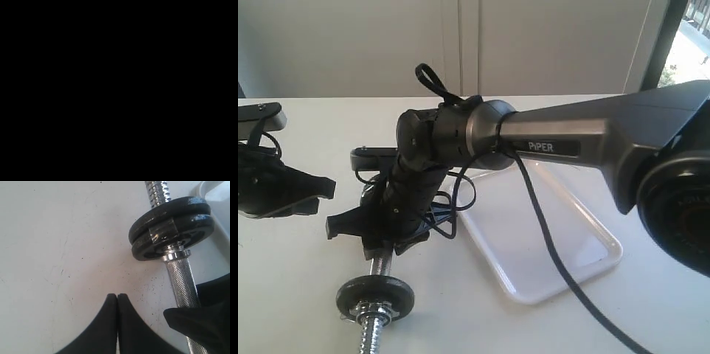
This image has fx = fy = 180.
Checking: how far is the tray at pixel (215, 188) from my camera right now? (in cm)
28.2 centimeters
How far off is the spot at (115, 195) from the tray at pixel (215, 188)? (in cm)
16.1 centimeters
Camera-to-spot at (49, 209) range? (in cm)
23.3 centimeters
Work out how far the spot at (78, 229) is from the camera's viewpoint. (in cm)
23.5 centimeters
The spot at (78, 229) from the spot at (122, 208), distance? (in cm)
7.2 centimeters
